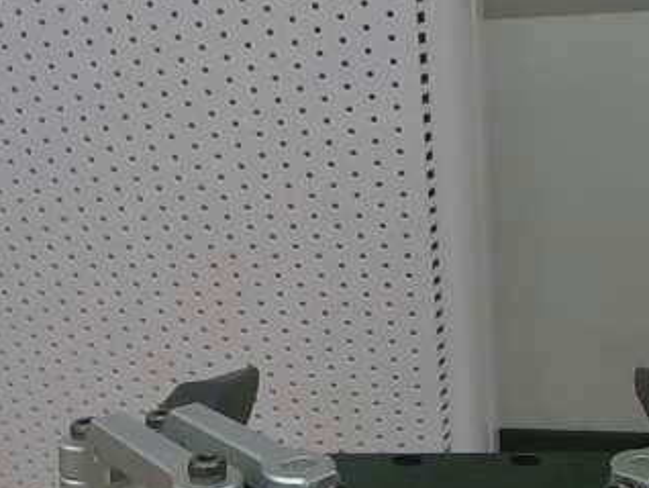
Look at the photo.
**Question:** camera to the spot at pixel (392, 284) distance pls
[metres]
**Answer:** I'd estimate 0.605 meters.

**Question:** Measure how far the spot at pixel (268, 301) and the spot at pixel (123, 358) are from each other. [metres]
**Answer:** 0.144 meters

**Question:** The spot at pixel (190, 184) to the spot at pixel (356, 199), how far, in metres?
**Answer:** They're about 0.127 meters apart.

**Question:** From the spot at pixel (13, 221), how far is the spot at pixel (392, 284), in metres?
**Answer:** Straight line: 0.309 meters.

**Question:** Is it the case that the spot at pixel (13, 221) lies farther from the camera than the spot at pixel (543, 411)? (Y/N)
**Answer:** N

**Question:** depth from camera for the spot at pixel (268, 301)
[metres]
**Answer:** 0.637 meters, roughly.

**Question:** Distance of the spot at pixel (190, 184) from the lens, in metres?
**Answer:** Depth: 0.613 meters.

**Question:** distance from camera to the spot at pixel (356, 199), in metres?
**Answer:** Looks like 0.585 meters.

